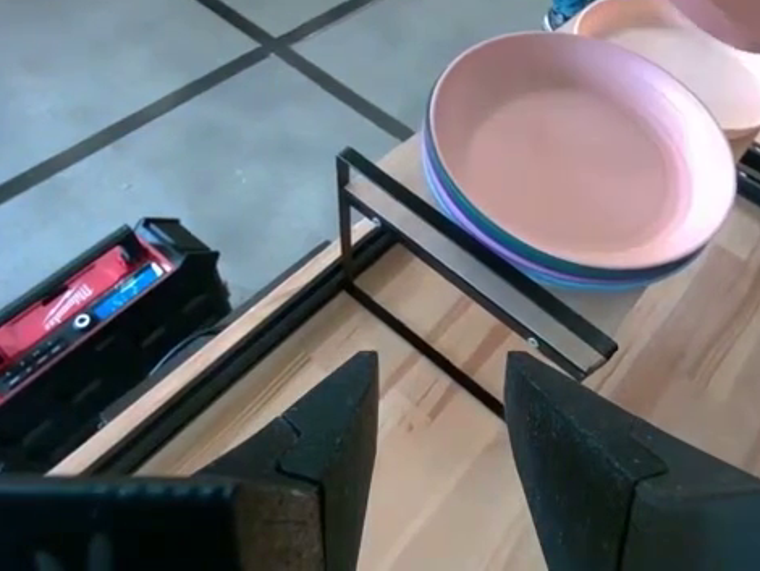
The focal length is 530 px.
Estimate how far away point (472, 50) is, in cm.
35.2
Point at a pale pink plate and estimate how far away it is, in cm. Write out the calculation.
Position in the image: (582, 148)
Edge pixels: (430, 124), (732, 178)
Size in the image = sqrt((732 - 430)^2 + (178 - 124)^2) = 307 px
Real size: about 19.0 cm
Depth = focal length * real size / size in the image = 530 * 19.0 / 307 = 32.8 cm
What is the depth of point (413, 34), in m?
2.208
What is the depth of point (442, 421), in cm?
43.0
